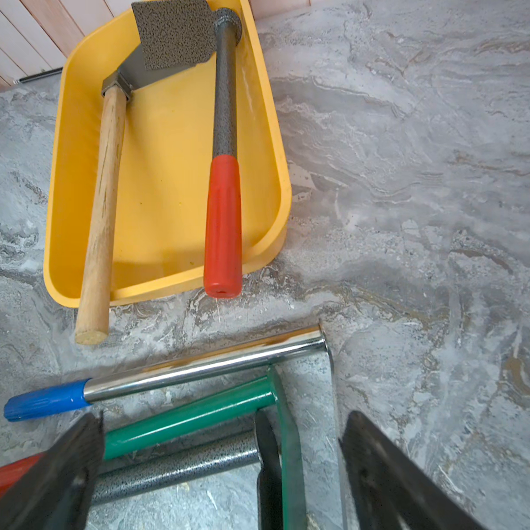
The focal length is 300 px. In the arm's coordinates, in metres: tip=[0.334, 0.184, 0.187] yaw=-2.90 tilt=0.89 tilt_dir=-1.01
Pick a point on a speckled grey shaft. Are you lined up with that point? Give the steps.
Speckled grey shaft: pixel (230, 453)
Going straight down, the gripper lands at: (301, 402)
Gap right in the image ≈ -0.056 m
Gap up in the image ≈ -0.036 m
Image right, in the arm's axes = (cos(yaw), sin(yaw)) = (cos(-2.90), sin(-2.90)) = (-0.971, -0.239)
Image up, in the arm's axes = (-sin(yaw), cos(yaw)) = (0.239, -0.971)
Move = gap right × image right + gap up × image up = -0.056 × (-0.971, -0.239) + (-0.036) × (0.239, -0.971) = (0.046, 0.048) m
Goal = tip + move = (0.334, 0.184) + (0.046, 0.048) = (0.380, 0.232) m
Length of the move = √(0.046² + 0.048²) = 0.066 m
Lined up (within 0.02 m)? 0.066 ≥ 0.02, so no
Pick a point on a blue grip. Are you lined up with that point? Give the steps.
Blue grip: pixel (62, 398)
Going straight down, the gripper lands at: (301, 402)
Gap right in the image ≈ -0.236 m
Gap up in the image ≈ -0.002 m
Image right, in the arm's axes = (cos(yaw), sin(yaw)) = (cos(-2.90), sin(-2.90)) = (-0.971, -0.239)
Image up, in the arm's axes = (-sin(yaw), cos(yaw)) = (0.239, -0.971)
Move = gap right × image right + gap up × image up = -0.236 × (-0.971, -0.239) + (-0.002) × (0.239, -0.971) = (0.229, 0.058) m
Goal = tip + move = (0.334, 0.184) + (0.229, 0.058) = (0.563, 0.242) m
Length of the move = √(0.229² + 0.058²) = 0.236 m
Lined up (within 0.02 m)? 0.236 ≥ 0.02, so no
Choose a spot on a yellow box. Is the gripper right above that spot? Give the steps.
Yellow box: pixel (162, 192)
Going straight down, the gripper lands at: (301, 402)
Gap right in the image ≈ -0.143 m
Gap up in the image ≈ 0.213 m
Image right, in the arm's axes = (cos(yaw), sin(yaw)) = (cos(-2.90), sin(-2.90)) = (-0.971, -0.239)
Image up, in the arm's axes = (-sin(yaw), cos(yaw)) = (0.239, -0.971)
Move = gap right × image right + gap up × image up = -0.143 × (-0.971, -0.239) + 0.213 × (0.239, -0.971) = (0.190, -0.173) m
Goal = tip + move = (0.334, 0.184) + (0.190, -0.173) = (0.524, 0.011) m
Length of the move = √(0.190² + (-0.173)²) = 0.257 m
Lined up (within 0.02 m)? 0.257 ≥ 0.02, so no
